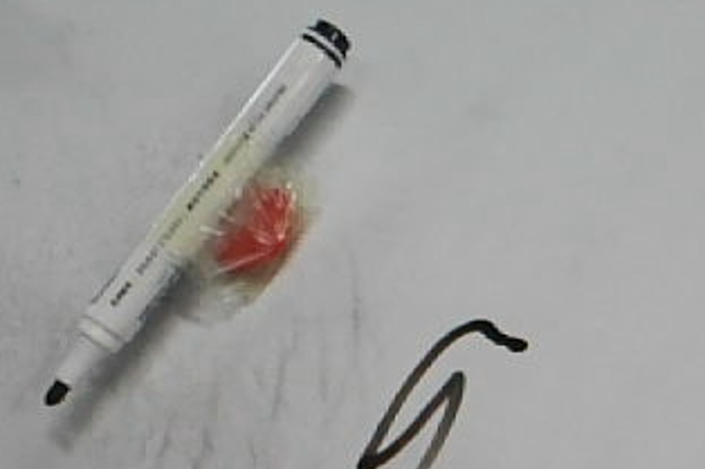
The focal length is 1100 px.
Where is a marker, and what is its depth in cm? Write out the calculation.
Location: (310, 63)
Opposite edges: (47, 403), (337, 29)
Apparent span = √((337 − 47)² + (403 − 29)²) = 473 px
Physical span ≈ 14.5 cm
Distance from the camera = focal length × physical span ÷ apparent span = 1100 × 14.5 ÷ 473 = 33.7 cm
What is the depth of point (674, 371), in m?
0.281
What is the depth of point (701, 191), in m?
0.300
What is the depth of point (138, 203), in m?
0.368
